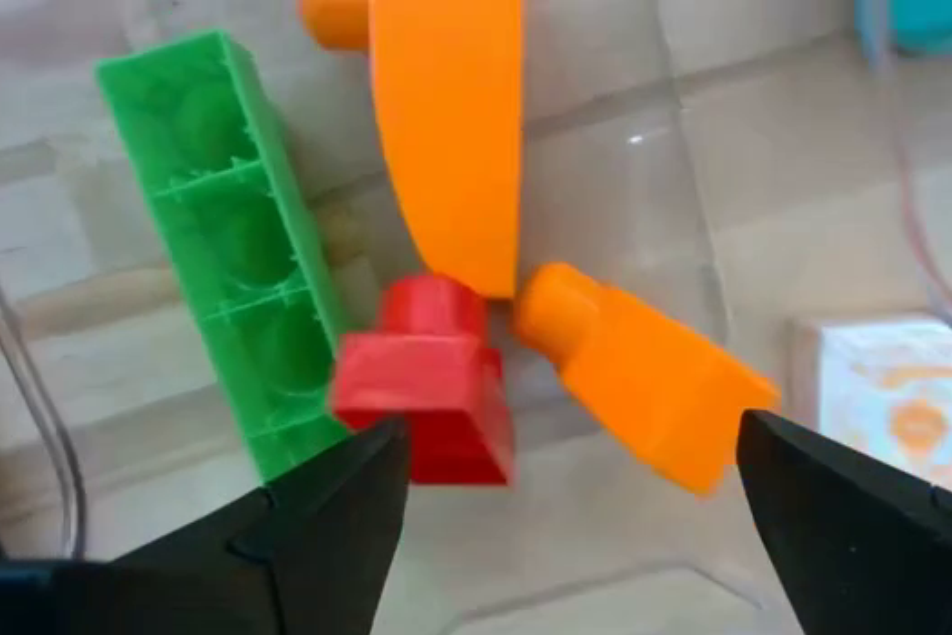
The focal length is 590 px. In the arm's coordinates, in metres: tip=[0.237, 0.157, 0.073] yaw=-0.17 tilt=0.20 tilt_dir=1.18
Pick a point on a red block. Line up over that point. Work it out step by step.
Red block: at (425, 385)
Going straight down, the gripper lands at: (555, 375)
Error right in the image ≈ -0.031 m
Error up in the image ≈ 0.004 m
Image right, in the arm's axes = (cos(yaw), sin(yaw)) = (cos(-0.17), sin(-0.17)) = (0.986, -0.169)
Image up, in the arm's axes = (-sin(yaw), cos(yaw)) = (0.169, 0.986)
Move = error right × image right + error up × image up = -0.031 × (0.986, -0.169) + 0.004 × (0.169, 0.986) = (-0.030, 0.009) m
Goal = tip + move = (0.237, 0.157) + (-0.030, 0.009) = (0.207, 0.166) m
Length of the move = √((-0.030)² + 0.009²) = 0.031 m
Lined up to begin with (within 0.02 m)? 0.031 ≥ 0.02, so no
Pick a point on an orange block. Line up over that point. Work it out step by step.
Orange block: at (644, 378)
Going straight down, the gripper lands at: (555, 375)
Error right in the image ≈ 0.022 m
Error up in the image ≈ 0.001 m
Image right, in the arm's axes = (cos(yaw), sin(yaw)) = (cos(-0.17), sin(-0.17)) = (0.986, -0.169)
Image up, in the arm's axes = (-sin(yaw), cos(yaw)) = (0.169, 0.986)
Move = error right × image right + error up × image up = 0.022 × (0.986, -0.169) + 0.001 × (0.169, 0.986) = (0.022, -0.003) m
Goal = tip + move = (0.237, 0.157) + (0.022, -0.003) = (0.259, 0.154) m
Length of the move = √(0.022² + (-0.003)²) = 0.022 m
Lined up to begin with (within 0.02 m)? 0.022 ≥ 0.02, so no
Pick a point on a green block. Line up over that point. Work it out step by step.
Green block: at (229, 236)
Going straight down, the gripper lands at: (555, 375)
Error right in the image ≈ -0.086 m
Error up in the image ≈ 0.037 m
Image right, in the arm's axes = (cos(yaw), sin(yaw)) = (cos(-0.17), sin(-0.17)) = (0.986, -0.169)
Image up, in the arm's axes = (-sin(yaw), cos(yaw)) = (0.169, 0.986)
Move = error right × image right + error up × image up = -0.086 × (0.986, -0.169) + 0.037 × (0.169, 0.986) = (-0.079, 0.051) m
Goal = tip + move = (0.237, 0.157) + (-0.079, 0.051) = (0.158, 0.208) m
Length of the move = √((-0.079)² + 0.051²) = 0.094 m
Lined up to begin with (within 0.02 m)? 0.094 ≥ 0.02, so no
